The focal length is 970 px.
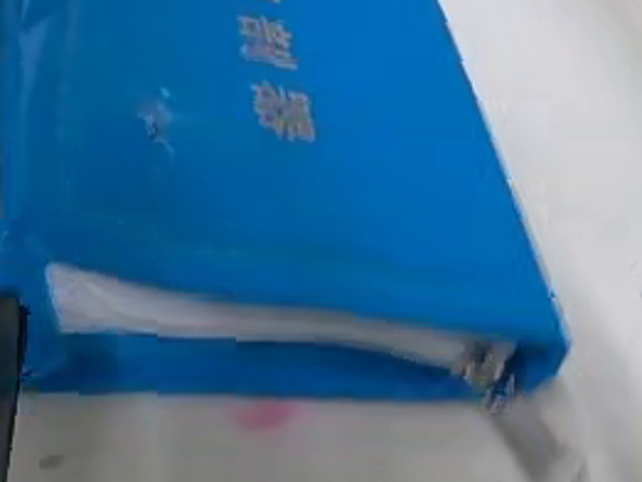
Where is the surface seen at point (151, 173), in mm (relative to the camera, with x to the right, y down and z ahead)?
(-22, -9, 122)

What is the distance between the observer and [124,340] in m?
0.12

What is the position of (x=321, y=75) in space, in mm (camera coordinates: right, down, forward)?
(-1, -27, 154)

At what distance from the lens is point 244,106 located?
0.14 meters

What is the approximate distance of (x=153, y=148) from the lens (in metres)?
0.12

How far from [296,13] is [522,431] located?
0.08 metres

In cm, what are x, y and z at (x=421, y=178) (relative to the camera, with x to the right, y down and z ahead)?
(1.5, -1.0, 15.0)

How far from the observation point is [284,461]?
140 millimetres

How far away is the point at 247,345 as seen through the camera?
0.13 m

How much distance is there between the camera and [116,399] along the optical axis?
13.4 centimetres

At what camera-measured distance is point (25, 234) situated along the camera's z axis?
0.11 metres

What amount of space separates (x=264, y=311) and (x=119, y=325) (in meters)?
0.02

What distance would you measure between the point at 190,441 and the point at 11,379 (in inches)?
1.58

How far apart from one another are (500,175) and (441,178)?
0.01 m

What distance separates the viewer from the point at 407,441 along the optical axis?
152 millimetres

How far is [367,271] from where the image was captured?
130mm
